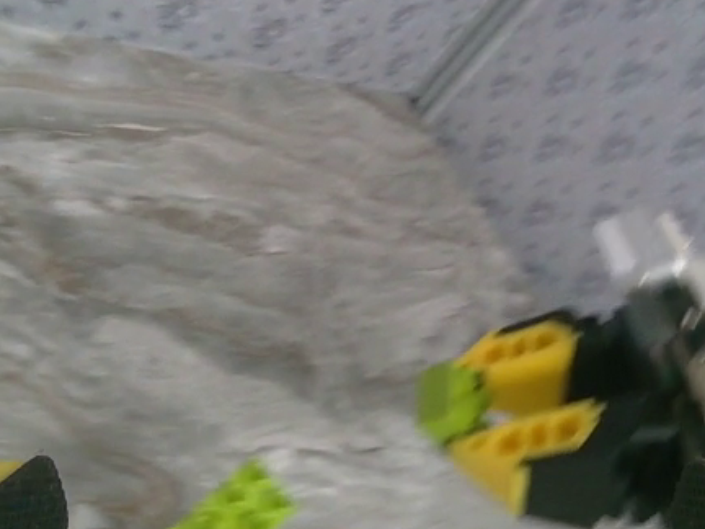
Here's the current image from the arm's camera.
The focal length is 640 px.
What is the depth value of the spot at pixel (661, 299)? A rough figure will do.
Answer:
9 in
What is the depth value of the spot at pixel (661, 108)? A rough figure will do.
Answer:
29 in
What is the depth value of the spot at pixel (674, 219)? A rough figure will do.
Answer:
29 in
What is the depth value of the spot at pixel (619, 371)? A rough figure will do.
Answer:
11 in
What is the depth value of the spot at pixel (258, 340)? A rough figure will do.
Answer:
19 in
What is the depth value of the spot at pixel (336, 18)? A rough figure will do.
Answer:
29 in
